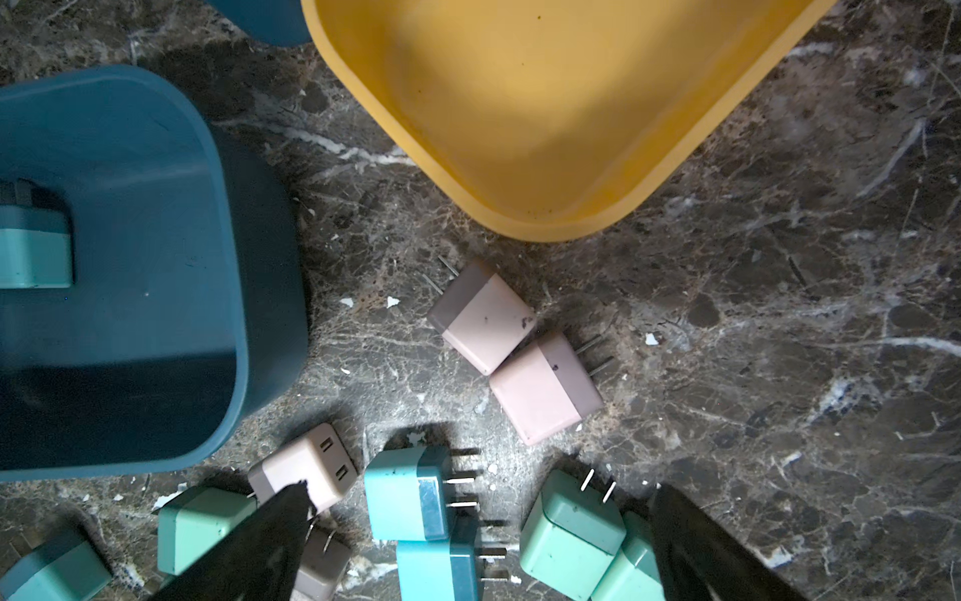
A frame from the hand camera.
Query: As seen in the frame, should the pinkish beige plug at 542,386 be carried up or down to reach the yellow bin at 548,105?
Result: Up
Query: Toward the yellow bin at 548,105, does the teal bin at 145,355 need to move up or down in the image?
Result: Up
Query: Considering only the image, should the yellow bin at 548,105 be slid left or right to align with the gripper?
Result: Left
